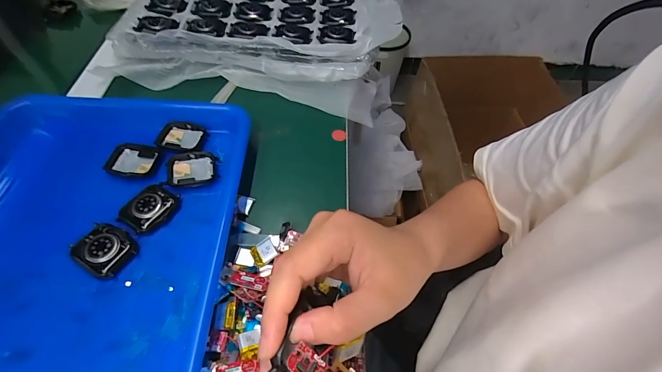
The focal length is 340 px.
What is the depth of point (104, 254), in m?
0.26
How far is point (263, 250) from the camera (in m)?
0.28
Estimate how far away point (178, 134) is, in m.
0.34
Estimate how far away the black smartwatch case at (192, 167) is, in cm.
32.1
